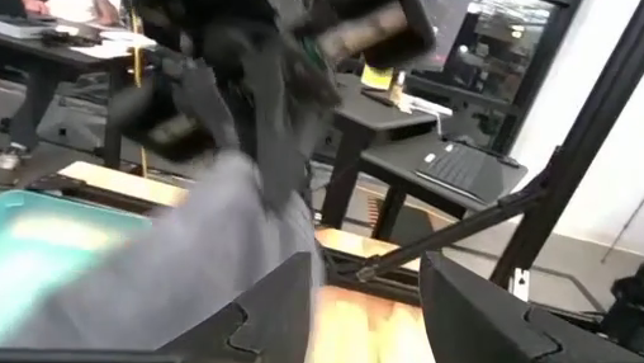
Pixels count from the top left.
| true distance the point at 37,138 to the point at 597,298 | 12.0 feet |
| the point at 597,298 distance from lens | 8.9 feet |
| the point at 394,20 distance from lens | 0.7 feet |
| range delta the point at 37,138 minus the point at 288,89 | 6.9 feet |
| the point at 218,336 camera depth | 0.2 feet |
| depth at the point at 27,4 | 6.8 feet |
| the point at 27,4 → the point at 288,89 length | 8.3 feet |
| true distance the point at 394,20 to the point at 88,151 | 9.7 feet |
